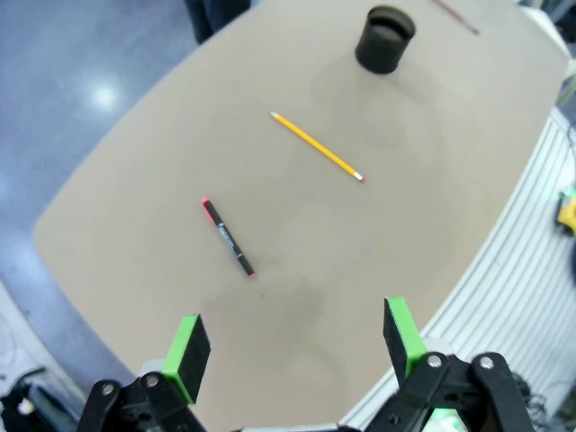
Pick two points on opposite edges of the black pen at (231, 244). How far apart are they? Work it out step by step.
Actual span ≈ 13.8 cm
Edges: (203, 198), (252, 277)
Span in pixels = √((252 - 203)² + (277 - 198)²) = 93 px
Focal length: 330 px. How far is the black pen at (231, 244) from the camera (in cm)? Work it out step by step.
Distance = focal length × actual span / span in pixels = 330 × 13.8 / 93 = 49.0 cm
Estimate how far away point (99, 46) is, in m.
1.548
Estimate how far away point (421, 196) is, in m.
0.493
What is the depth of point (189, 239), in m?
0.472
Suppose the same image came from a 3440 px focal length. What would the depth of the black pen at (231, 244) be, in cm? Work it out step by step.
Distance = focal length × actual span / span in pixels = 3440 × 13.8 / 93 = 510.5 cm
